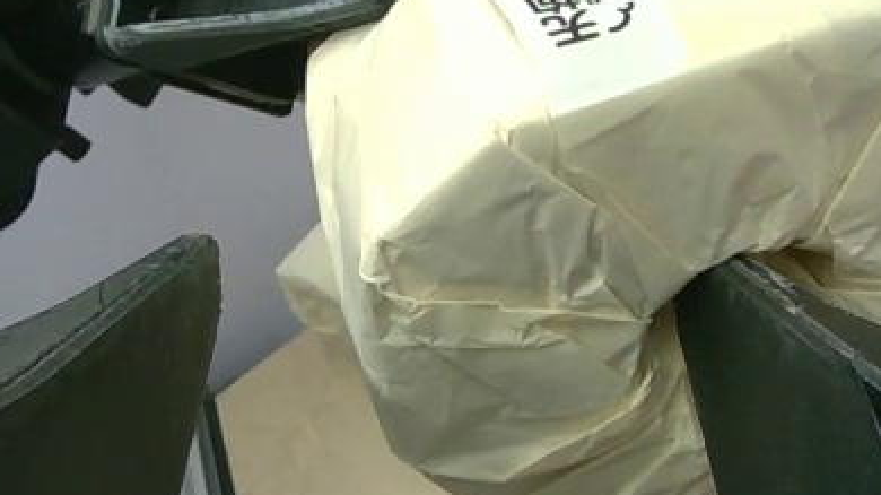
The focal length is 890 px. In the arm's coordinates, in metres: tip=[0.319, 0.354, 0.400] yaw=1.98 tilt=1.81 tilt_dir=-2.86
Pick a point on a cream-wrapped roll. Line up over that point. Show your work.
Cream-wrapped roll: at (766, 96)
Going straight down, the gripper lands at: (443, 251)
Offset right in the image ~ 0.056 m
Offset up in the image ~ -0.014 m (as if seen from straight overhead; perspective puts the point's pixel above the landing spot)
Image right, in the arm's axes = (cos(yaw), sin(yaw)) = (cos(1.98), sin(1.98)) = (-0.398, 0.917)
Image up, in the arm's axes = (-sin(yaw), cos(yaw)) = (-0.917, -0.398)
Move = offset right * image right + offset up * image up = 0.056 * (-0.398, 0.917) + (-0.014) * (-0.917, -0.398) = (-0.009, 0.057) m
Goal = tip + move = (0.319, 0.354) + (-0.009, 0.057) = (0.310, 0.411) m
Distance to move = sqrt((-0.009)**2 + 0.057**2) = 0.058 m
Lined up to begin with (within 0.02 m)? 0.058 >= 0.02, so no
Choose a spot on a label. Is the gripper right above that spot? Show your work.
Label: at (577, 5)
Going straight down, the gripper lands at: (443, 251)
Offset right in the image ~ 0.038 m
Offset up in the image ~ 0.002 m
Image right, in the arm's axes = (cos(yaw), sin(yaw)) = (cos(1.98), sin(1.98)) = (-0.398, 0.917)
Image up, in the arm's axes = (-sin(yaw), cos(yaw)) = (-0.917, -0.398)
Move = offset right * image right + offset up * image up = 0.038 * (-0.398, 0.917) + 0.002 * (-0.917, -0.398) = (-0.017, 0.034) m
Goal = tip + move = (0.319, 0.354) + (-0.017, 0.034) = (0.302, 0.388) m
Distance to move = sqrt((-0.017)**2 + 0.034**2) = 0.038 m
Lined up (within 0.02 m)? 0.038 >= 0.02, so no
